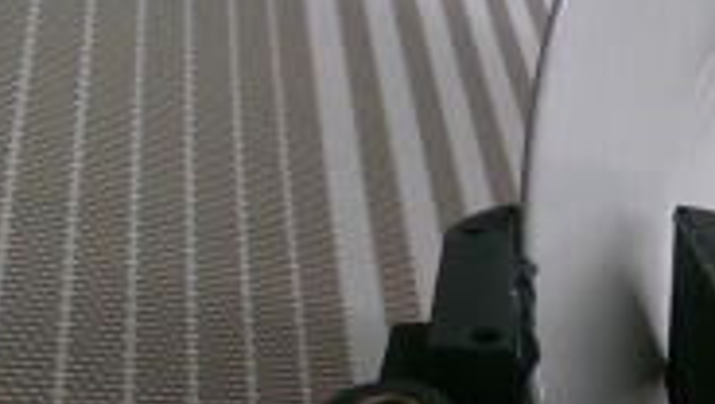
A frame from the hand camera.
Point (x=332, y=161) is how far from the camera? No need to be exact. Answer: Approximately 24 centimeters.
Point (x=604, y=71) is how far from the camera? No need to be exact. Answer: Approximately 11 centimeters.
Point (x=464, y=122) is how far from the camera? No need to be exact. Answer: Approximately 28 centimeters.
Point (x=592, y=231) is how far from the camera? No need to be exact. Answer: Approximately 10 centimeters.
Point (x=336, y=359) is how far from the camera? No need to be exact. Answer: Approximately 21 centimeters.
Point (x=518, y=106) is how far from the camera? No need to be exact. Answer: Approximately 30 centimeters.
